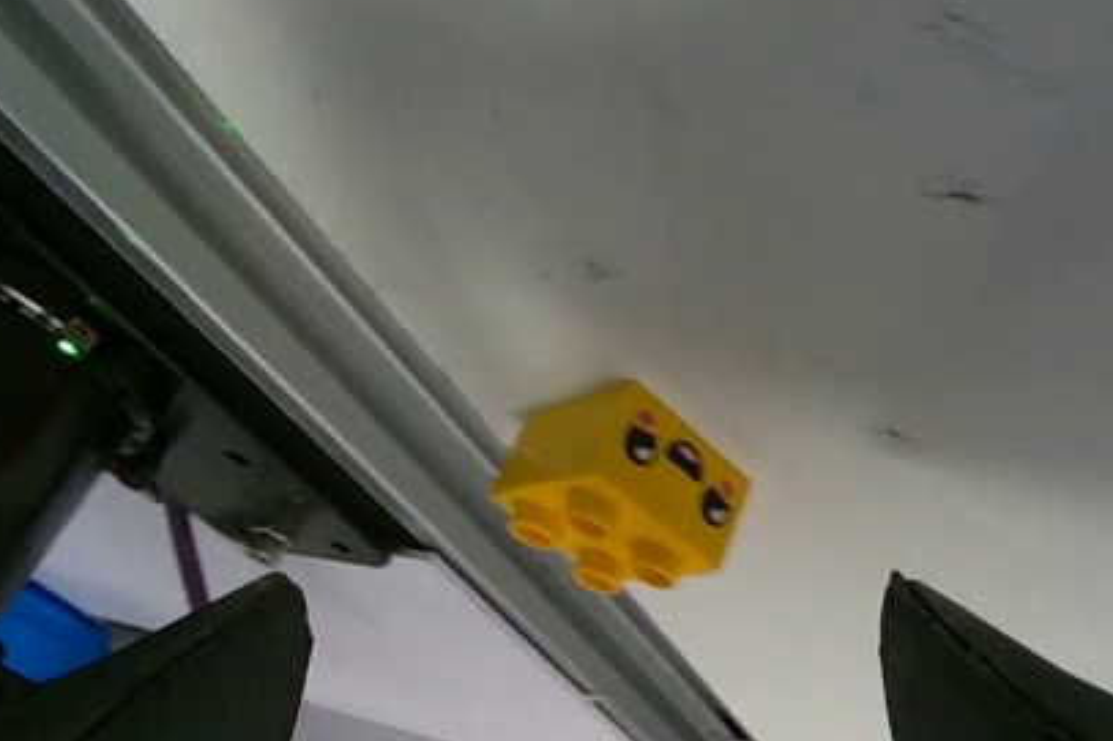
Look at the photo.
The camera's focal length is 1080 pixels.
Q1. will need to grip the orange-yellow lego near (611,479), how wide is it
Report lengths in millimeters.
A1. 43 millimeters.

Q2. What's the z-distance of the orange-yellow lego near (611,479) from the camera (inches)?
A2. 6.9 inches.

